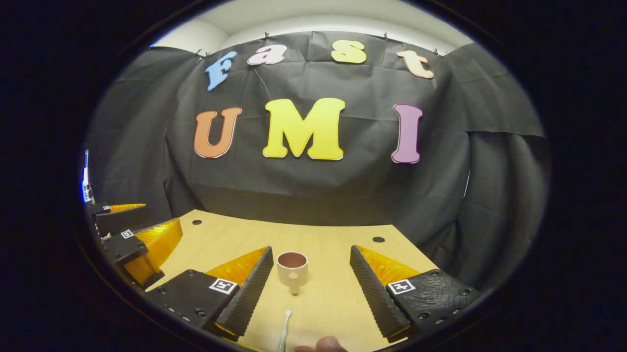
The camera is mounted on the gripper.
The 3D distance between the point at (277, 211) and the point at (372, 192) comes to 442 mm.
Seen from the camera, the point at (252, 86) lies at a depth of 617 mm.
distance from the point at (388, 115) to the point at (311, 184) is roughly 493 mm
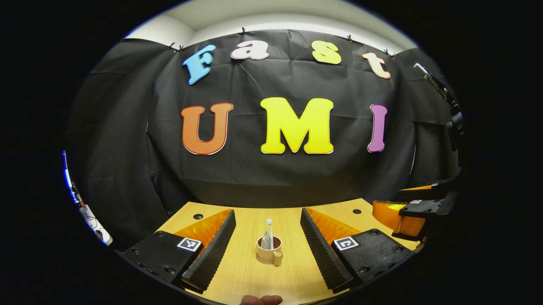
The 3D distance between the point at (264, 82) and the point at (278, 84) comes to 70 mm.
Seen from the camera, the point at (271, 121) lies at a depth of 593 mm.
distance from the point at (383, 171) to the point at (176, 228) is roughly 1137 mm
